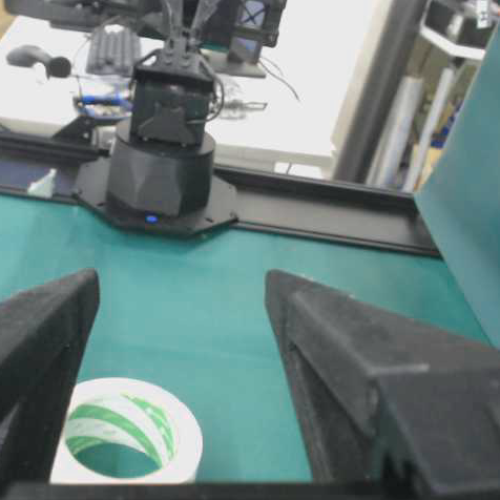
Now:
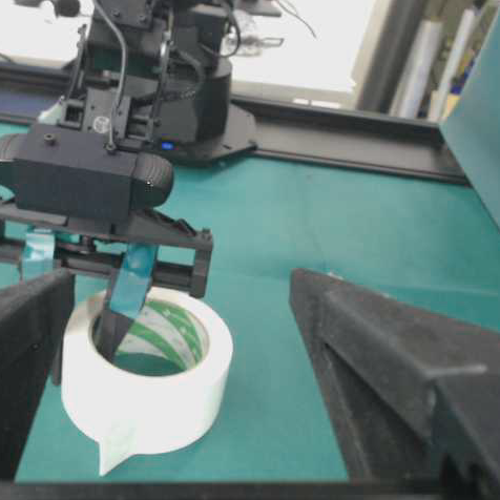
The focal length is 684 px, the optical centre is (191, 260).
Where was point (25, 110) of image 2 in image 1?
[16, 181]
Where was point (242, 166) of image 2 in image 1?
[223, 239]
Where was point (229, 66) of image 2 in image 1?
[212, 144]
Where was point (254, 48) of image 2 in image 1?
[238, 112]
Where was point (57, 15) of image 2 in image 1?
[48, 76]
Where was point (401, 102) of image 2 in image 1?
[384, 153]
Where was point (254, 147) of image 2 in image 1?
[236, 219]
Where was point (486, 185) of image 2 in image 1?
[457, 259]
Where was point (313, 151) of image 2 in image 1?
[292, 223]
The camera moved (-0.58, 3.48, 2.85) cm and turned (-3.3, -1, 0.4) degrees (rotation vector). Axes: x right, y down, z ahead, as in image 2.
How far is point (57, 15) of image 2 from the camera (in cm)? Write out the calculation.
Match in image 1: (48, 76)
Lens distortion: small
Corrected for the turn = (48, 76) rotated by (3.3, 1, -0.4) degrees = (57, 35)
Shift in y = 35 - 15 = 20 px
Pixels from centre = 35 - 260 = -225 px
Depth = (focal length * move down - pixels from centre * move ahead) / shift = (684 * 3.48 - (-225) * 2.85) / 20 = (2380.32 - (-641.25)) / 20 = 3021.57 / 20 = 151.1 cm
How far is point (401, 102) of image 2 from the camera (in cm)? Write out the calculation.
Match in image 1: (384, 153)
Lens distortion: small
Corrected for the turn = (384, 153) rotated by (3.3, 1, -0.4) degrees = (398, 110)
Shift in y = 110 - 102 = 8 px, too small to triangulate
Depth: about 353.0 cm
